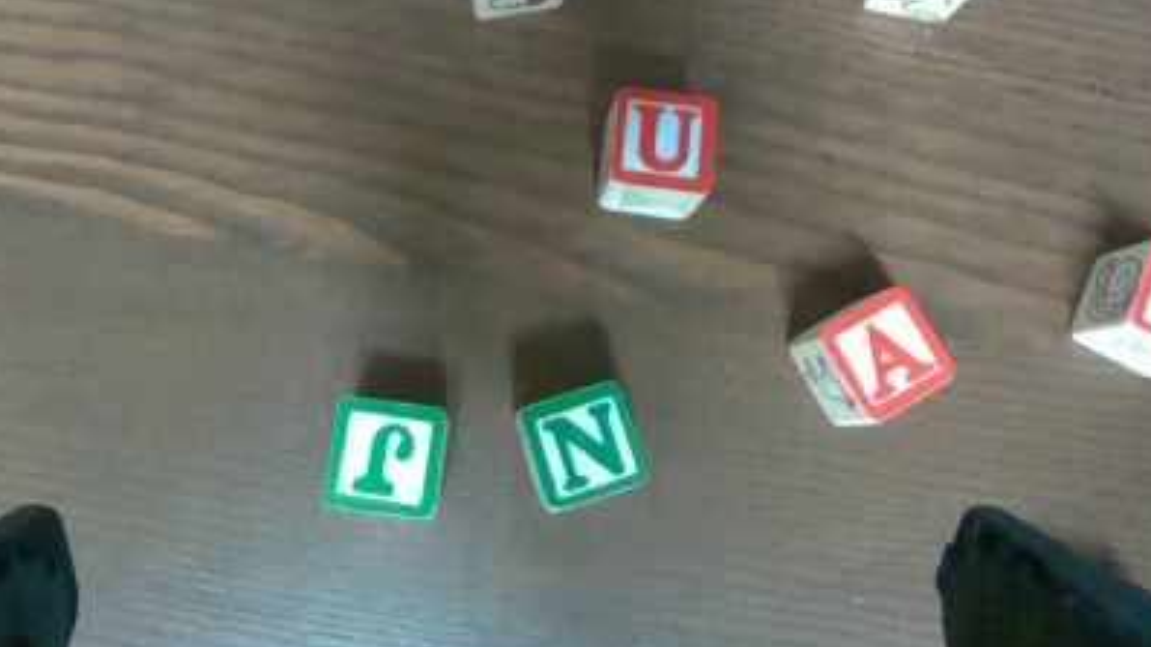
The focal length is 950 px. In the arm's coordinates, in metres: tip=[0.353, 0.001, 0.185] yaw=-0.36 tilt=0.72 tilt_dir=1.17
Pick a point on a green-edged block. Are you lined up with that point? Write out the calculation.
Green-edged block: pixel (581, 436)
Spot straight below the gripper: (467, 513)
Offset right in the image ≈ 0.030 m
Offset up in the image ≈ 0.022 m
Image right, in the arm's axes = (cos(yaw), sin(yaw)) = (cos(-0.36), sin(-0.36)) = (0.936, -0.352)
Image up, in the arm's axes = (-sin(yaw), cos(yaw)) = (0.352, 0.936)
Move = offset right × image right + offset up × image up = 0.030 × (0.936, -0.352) + 0.022 × (0.352, 0.936) = (0.036, 0.010) m
New position = tip + move = (0.353, 0.001) + (0.036, 0.010) = (0.389, 0.011) m
Distance to move = √(0.036² + 0.010²) = 0.037 m
Lined up (within 0.02 m)? 0.037 ≥ 0.02, so no
